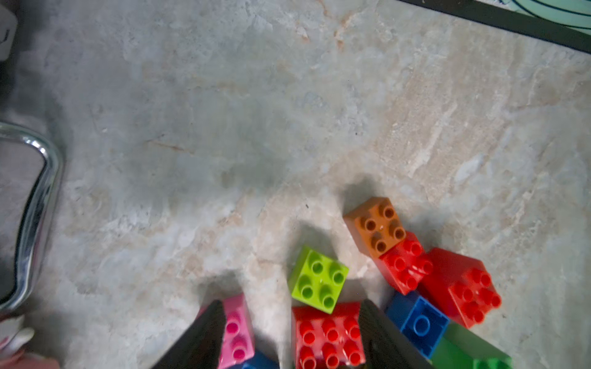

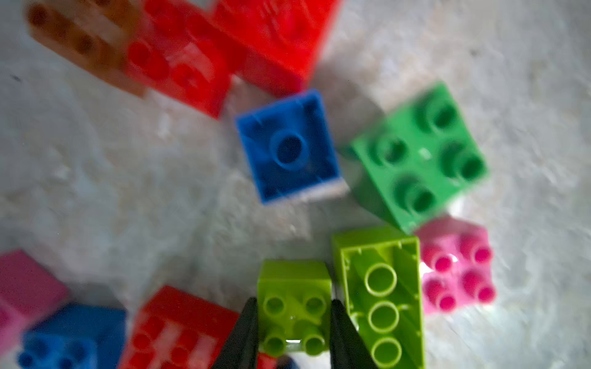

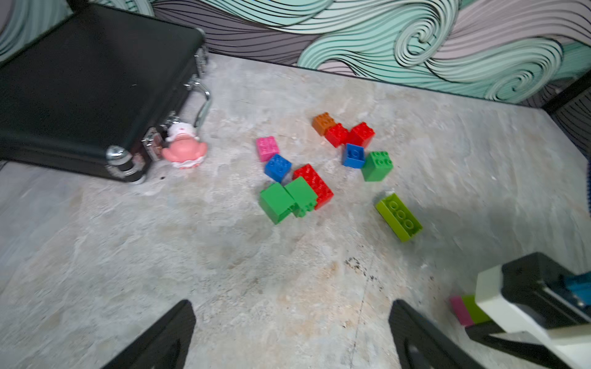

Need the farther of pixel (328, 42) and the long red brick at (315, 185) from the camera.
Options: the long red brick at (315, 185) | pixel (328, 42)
pixel (328, 42)
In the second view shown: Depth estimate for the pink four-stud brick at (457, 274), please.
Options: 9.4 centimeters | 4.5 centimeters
9.4 centimeters
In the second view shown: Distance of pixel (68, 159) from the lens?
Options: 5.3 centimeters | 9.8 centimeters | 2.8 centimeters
9.8 centimeters
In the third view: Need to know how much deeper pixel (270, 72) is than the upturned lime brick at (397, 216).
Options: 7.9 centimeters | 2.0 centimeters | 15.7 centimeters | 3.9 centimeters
15.7 centimeters
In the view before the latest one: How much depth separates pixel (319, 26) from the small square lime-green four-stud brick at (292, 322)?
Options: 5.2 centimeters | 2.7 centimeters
2.7 centimeters
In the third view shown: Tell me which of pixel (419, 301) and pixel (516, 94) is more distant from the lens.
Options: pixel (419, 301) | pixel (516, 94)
pixel (516, 94)
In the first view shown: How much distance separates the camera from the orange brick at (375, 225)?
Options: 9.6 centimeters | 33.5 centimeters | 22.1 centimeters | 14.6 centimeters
14.6 centimeters
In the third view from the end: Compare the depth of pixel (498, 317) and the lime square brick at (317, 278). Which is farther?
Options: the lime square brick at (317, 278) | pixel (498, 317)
pixel (498, 317)
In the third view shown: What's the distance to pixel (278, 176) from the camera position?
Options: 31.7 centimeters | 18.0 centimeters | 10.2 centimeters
31.7 centimeters
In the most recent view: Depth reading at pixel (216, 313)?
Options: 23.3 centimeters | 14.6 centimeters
23.3 centimeters
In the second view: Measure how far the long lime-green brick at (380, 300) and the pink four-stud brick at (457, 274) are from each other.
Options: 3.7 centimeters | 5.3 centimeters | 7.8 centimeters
3.7 centimeters
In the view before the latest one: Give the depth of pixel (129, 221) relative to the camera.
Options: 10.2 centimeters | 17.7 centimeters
10.2 centimeters
